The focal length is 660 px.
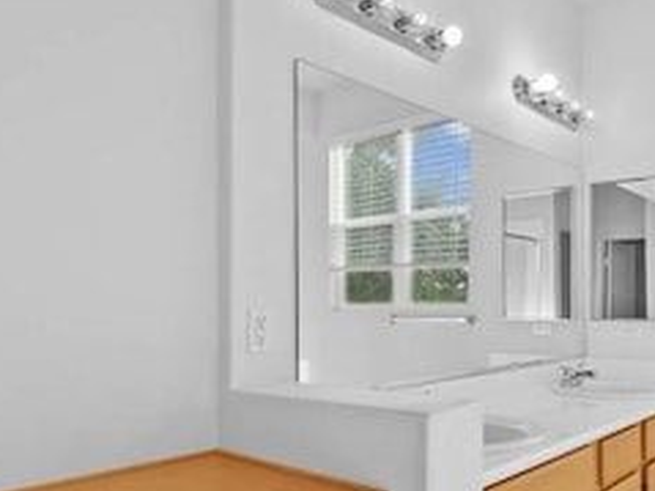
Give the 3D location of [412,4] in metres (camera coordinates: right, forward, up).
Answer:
(0.31, 2.25, 0.79)

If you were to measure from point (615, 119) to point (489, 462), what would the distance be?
212 centimetres

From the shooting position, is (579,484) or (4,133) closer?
(4,133)

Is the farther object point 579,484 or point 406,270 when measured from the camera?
point 406,270

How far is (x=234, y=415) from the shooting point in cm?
162

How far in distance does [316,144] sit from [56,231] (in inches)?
28.5

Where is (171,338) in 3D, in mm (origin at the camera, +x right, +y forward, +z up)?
(-341, 1612, -230)

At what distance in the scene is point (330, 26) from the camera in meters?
1.97

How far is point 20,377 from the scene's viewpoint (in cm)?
140

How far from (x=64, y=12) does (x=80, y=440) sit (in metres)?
0.88

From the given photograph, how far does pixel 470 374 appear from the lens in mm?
2355

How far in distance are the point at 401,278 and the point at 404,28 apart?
0.78 metres

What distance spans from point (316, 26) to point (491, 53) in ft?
3.12

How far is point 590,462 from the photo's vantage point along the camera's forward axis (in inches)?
69.5

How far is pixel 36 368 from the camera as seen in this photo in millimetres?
1422

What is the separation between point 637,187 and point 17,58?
8.04 ft

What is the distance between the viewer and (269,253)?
69.6 inches

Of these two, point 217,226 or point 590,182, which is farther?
point 590,182

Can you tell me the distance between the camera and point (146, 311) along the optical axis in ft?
5.19

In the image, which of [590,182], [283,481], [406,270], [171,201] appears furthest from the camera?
[590,182]

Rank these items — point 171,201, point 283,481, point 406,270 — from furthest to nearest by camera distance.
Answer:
point 406,270, point 171,201, point 283,481

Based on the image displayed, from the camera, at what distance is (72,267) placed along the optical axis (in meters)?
1.49

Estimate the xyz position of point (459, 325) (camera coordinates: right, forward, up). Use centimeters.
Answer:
(50, 232, -30)
